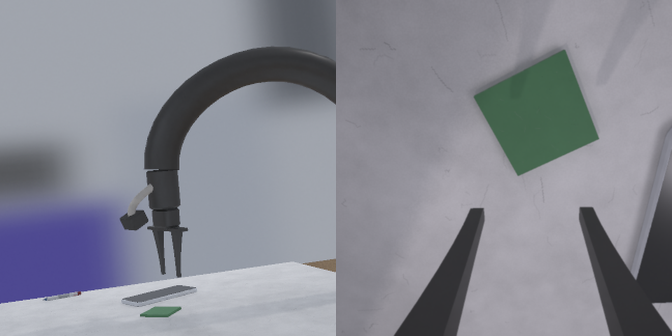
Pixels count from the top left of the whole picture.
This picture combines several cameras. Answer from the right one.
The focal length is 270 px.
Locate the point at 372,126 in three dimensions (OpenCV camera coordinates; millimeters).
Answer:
(-76, -24, 168)

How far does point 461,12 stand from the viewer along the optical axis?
141mm

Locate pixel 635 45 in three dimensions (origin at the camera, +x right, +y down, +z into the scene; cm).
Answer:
(7.2, -6.7, 14.4)

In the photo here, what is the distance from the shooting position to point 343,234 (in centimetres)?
20.1

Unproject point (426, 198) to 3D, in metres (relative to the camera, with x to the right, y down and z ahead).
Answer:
(-0.051, 0.020, 0.188)

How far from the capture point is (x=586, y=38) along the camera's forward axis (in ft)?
0.472

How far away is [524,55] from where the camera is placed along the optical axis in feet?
0.487

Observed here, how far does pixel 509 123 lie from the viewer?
0.160m

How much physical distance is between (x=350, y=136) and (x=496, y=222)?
0.105 metres

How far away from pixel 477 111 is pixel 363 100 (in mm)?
63

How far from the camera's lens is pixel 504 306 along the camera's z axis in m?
0.231

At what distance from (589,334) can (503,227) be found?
14.5 cm

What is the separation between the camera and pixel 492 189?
0.604 ft

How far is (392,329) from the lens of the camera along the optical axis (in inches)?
9.58

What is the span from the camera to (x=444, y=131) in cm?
16.8
